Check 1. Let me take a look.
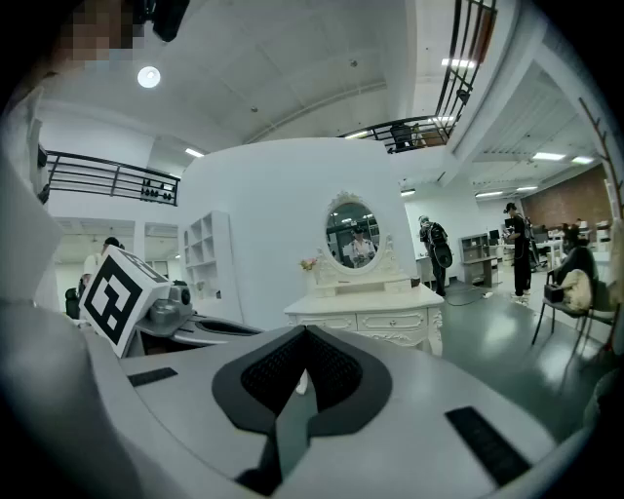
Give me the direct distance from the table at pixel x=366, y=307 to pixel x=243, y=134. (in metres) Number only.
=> 5.21
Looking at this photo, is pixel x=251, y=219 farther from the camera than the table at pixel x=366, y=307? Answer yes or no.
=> yes
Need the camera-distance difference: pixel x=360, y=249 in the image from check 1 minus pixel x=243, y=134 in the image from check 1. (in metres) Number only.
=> -2.28
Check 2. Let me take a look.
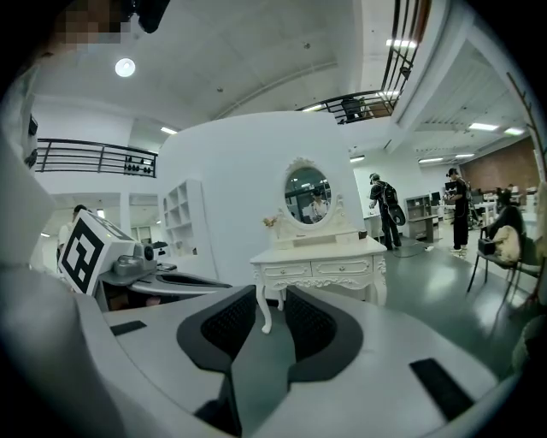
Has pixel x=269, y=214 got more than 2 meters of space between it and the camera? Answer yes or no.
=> no
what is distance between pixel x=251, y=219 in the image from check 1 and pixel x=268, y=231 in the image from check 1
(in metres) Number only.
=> 0.31
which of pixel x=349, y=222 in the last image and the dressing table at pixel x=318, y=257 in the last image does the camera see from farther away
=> pixel x=349, y=222 in the last image
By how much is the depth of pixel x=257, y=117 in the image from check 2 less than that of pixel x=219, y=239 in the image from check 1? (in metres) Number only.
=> 0.32
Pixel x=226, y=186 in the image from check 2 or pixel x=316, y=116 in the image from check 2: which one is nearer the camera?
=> pixel x=316, y=116 in the image from check 2
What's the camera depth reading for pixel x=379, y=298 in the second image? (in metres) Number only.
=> 0.62
